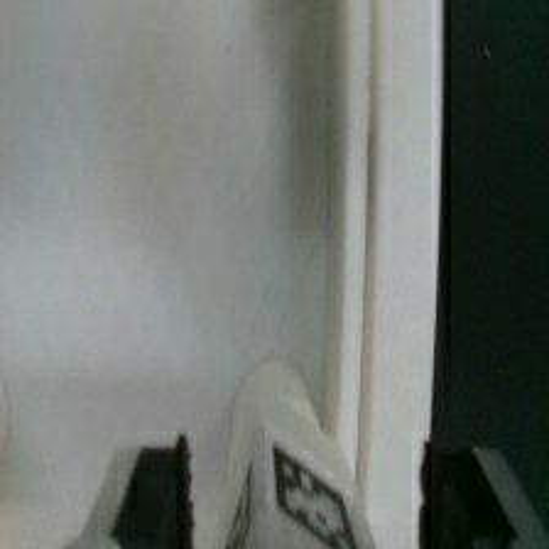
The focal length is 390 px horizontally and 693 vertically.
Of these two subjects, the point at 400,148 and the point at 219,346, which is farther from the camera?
the point at 219,346

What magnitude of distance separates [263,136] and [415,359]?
2.72 inches

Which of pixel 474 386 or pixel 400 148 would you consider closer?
pixel 400 148

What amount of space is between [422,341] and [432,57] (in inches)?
1.99

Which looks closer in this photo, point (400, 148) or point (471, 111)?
point (400, 148)

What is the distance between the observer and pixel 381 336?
125 mm

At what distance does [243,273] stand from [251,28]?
5.0 cm

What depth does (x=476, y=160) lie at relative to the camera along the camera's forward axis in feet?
0.50

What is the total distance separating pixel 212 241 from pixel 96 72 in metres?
0.05

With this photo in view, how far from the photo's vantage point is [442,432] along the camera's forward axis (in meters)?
0.16

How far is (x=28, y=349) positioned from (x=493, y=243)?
17.9 centimetres

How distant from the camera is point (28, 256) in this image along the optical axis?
140 millimetres

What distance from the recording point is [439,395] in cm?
15.7

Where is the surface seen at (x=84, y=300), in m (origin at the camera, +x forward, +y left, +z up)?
(0.142, 0.071, -0.006)

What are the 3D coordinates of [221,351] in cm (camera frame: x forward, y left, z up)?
(14.7, 2.2, -1.7)

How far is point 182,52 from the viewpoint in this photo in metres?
0.14

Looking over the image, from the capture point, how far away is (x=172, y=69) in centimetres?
14.0

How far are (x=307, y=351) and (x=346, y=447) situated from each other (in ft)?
0.10

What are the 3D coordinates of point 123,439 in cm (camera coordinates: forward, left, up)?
(14.6, 5.8, -3.6)

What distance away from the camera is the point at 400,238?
0.12 m

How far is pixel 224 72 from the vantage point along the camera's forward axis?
0.463 ft
